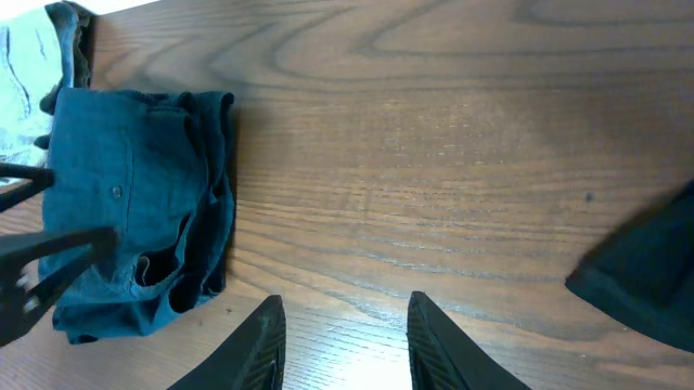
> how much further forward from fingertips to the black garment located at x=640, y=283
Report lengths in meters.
The black garment located at x=640, y=283: 0.098 meters.
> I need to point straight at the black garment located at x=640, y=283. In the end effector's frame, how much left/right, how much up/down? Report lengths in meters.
Move the gripper 0.178 meters right and 0.065 meters down.
